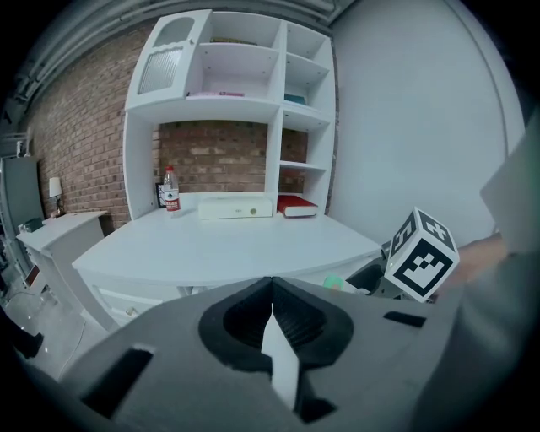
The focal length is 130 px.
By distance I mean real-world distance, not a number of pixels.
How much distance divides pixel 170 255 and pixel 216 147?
0.68 metres

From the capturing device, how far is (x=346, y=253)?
33.5cm

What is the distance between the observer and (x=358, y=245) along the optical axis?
37.4 cm

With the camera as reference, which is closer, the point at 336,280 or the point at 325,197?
the point at 336,280

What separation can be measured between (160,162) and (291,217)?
875 millimetres

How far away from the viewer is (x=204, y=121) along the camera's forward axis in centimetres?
62.8

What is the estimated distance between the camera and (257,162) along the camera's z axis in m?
0.80

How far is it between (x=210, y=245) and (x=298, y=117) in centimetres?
66.6

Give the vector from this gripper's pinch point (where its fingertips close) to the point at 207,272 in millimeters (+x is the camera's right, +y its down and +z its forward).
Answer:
(-141, 70, 137)

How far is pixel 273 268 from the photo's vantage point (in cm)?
27.5

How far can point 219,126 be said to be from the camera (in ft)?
2.18

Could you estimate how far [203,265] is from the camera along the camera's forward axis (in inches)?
10.39

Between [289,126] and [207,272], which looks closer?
[207,272]

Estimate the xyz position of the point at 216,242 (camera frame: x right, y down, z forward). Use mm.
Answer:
(-159, 83, 360)

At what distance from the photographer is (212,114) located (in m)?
0.52

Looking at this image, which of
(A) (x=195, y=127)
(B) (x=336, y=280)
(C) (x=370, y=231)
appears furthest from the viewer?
(C) (x=370, y=231)

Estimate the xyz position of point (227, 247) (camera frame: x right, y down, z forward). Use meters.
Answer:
(-0.118, 0.091, 0.340)

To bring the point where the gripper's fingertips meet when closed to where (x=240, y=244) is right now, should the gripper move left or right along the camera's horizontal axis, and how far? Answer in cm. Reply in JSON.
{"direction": "left", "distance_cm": 9.4}

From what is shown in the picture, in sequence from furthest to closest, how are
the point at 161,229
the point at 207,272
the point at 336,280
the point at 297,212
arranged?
the point at 297,212 → the point at 161,229 → the point at 207,272 → the point at 336,280

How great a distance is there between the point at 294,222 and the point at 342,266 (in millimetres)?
260

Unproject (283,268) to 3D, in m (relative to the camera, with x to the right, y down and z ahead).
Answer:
(0.030, 0.122, 0.274)

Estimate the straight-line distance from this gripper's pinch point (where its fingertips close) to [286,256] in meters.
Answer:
0.22

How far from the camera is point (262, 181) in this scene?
33.46 inches

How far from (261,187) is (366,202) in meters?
0.72

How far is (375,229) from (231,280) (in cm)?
85.1

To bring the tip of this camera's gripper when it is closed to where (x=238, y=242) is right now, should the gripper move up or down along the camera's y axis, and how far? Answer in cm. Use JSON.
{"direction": "down", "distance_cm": 2.9}

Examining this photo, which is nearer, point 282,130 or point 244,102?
point 244,102
